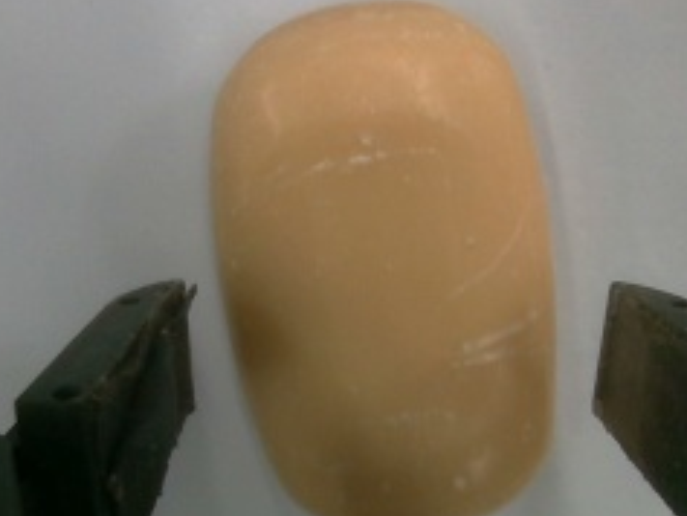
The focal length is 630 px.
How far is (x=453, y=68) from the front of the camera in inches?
4.25

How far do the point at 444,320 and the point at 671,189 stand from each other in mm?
59

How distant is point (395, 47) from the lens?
0.107 meters

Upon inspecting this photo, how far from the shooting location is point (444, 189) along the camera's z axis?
0.352 ft

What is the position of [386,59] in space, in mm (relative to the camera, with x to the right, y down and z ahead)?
(7, -33, 106)

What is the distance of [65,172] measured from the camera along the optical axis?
0.401 feet

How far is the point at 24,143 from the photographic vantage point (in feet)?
0.397

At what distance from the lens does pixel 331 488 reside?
114mm

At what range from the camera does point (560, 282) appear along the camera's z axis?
0.131m

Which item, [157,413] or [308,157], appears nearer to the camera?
[157,413]

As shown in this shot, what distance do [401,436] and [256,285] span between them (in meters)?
0.037

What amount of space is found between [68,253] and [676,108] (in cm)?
12.5

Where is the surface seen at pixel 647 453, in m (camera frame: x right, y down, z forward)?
(0.042, 0.027, 0.086)

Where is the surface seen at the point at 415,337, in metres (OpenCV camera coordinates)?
(0.013, 0.014, 0.109)

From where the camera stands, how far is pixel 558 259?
5.14 inches

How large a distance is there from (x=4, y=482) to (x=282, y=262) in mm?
58

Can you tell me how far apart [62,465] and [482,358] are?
7.1 cm

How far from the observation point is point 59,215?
124mm

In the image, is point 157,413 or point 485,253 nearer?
point 157,413

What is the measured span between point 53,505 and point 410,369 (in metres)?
0.061
